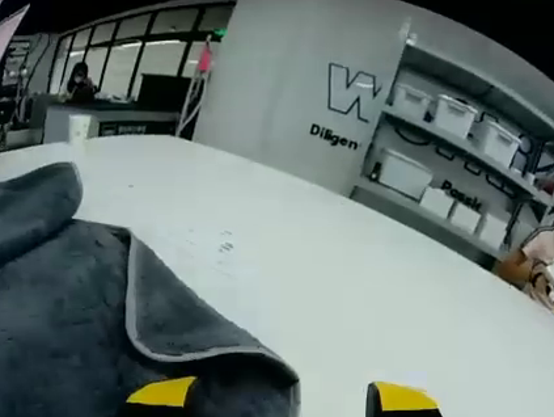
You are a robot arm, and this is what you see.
point (155, 43) vs point (452, 116) depth delta - 1.99 m
sensor-to-point (221, 387) distance - 0.15 m
depth order point (328, 45) vs point (85, 105) - farther - point (328, 45)
shallower of point (92, 395) and point (312, 74) - point (92, 395)
spatial distance point (328, 45) to point (312, 74) - 0.35 m
point (85, 105)–point (92, 395) distance - 2.65 m
